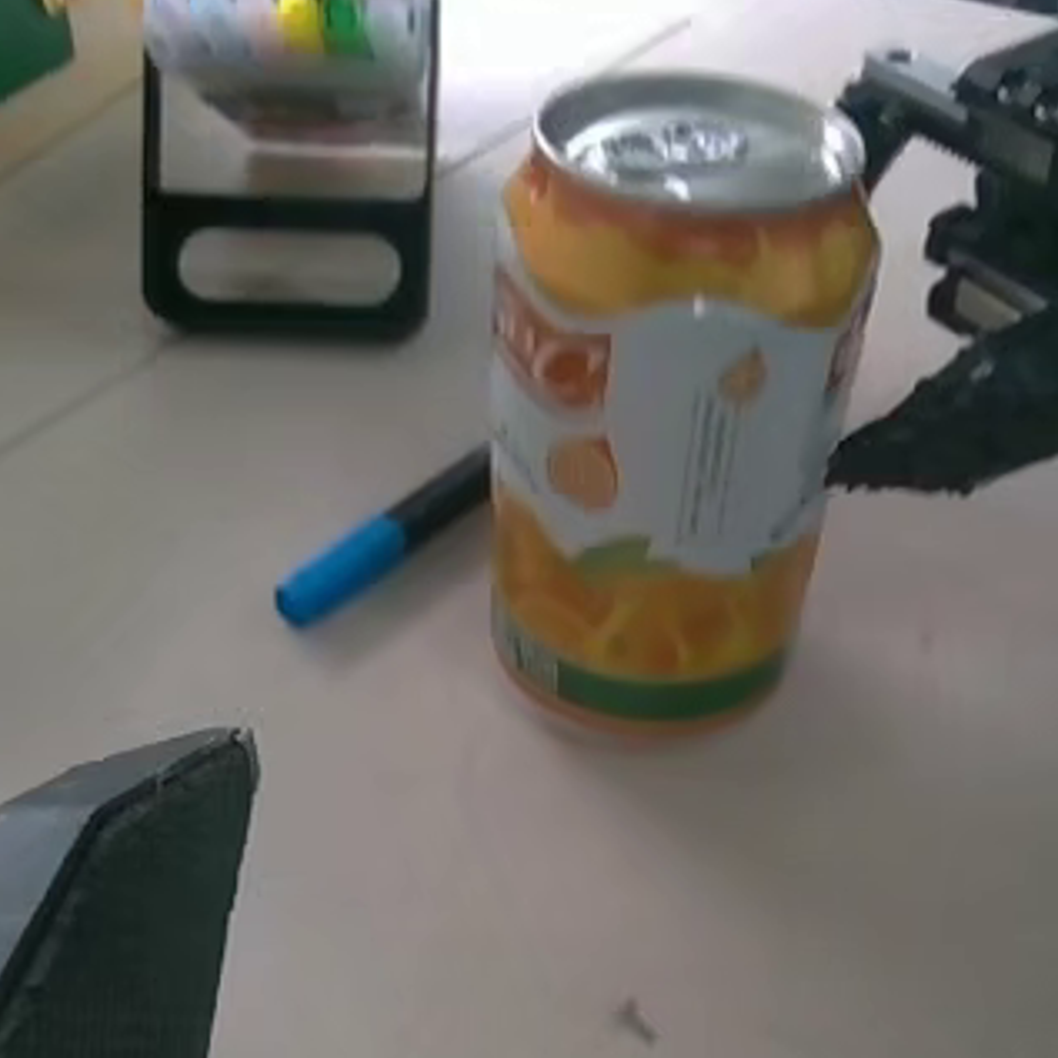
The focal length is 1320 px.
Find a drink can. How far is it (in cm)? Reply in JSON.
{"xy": [692, 248], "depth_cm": 20.0}
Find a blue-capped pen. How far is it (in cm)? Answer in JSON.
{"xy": [365, 555], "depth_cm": 28.5}
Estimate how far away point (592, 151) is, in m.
0.21
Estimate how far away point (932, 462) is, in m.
0.27
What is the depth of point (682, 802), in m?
0.25
